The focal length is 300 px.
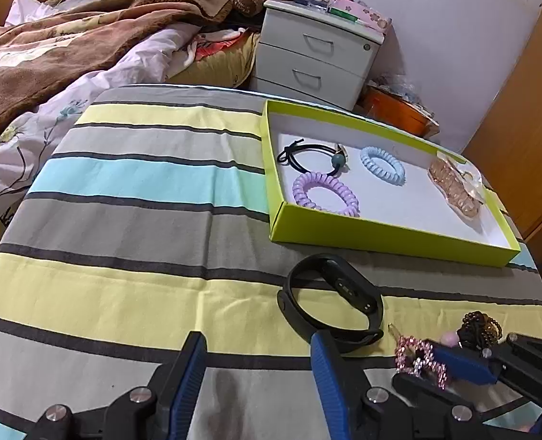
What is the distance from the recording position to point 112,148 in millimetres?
227

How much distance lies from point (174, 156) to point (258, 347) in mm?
168

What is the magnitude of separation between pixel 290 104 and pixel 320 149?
0.178 feet

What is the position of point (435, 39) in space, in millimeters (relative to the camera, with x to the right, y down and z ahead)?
(759, -870, 1025)

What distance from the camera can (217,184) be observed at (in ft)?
0.726

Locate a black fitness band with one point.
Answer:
(331, 304)

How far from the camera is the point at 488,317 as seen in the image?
19.2cm

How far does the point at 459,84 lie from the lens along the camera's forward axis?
3.629ft

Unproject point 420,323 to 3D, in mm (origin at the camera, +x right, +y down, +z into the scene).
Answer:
(108, 70, 182)

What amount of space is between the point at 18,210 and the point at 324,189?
0.814ft

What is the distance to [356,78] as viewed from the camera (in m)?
0.898

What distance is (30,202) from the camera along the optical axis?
0.553ft

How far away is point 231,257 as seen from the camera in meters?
0.180

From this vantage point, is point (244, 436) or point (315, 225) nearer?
point (244, 436)

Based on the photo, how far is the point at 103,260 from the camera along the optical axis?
0.155m

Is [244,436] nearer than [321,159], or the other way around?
[244,436]

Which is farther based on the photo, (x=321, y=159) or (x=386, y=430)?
(x=321, y=159)

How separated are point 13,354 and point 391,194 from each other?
1.057ft
